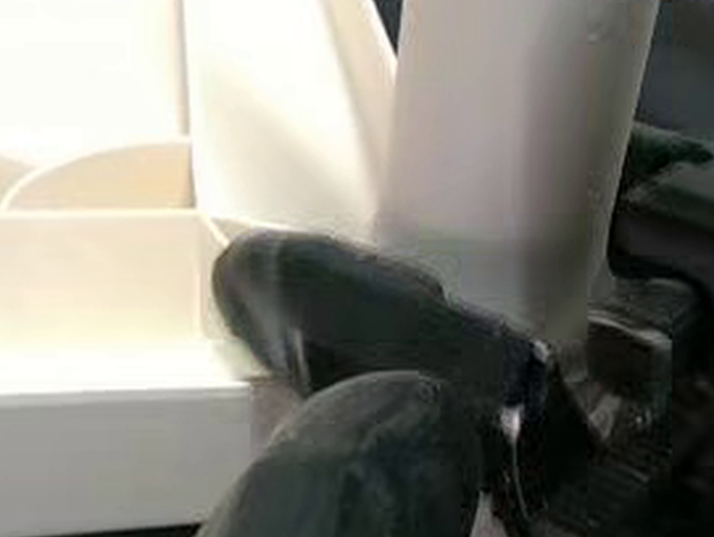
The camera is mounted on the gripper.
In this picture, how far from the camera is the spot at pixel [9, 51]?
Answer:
Approximately 0.301 metres.
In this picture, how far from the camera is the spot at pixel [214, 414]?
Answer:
Approximately 0.172 metres.
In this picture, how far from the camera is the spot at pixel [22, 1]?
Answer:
Approximately 0.332 metres.
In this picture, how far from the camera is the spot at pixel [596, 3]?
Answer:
Approximately 0.134 metres.
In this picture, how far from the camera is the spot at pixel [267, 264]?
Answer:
Approximately 0.153 metres.
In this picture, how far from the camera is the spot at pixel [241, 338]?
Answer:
Approximately 0.168 metres.
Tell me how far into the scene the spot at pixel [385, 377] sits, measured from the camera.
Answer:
Approximately 0.101 metres.
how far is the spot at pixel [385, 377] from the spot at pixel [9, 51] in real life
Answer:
Approximately 0.230 metres.
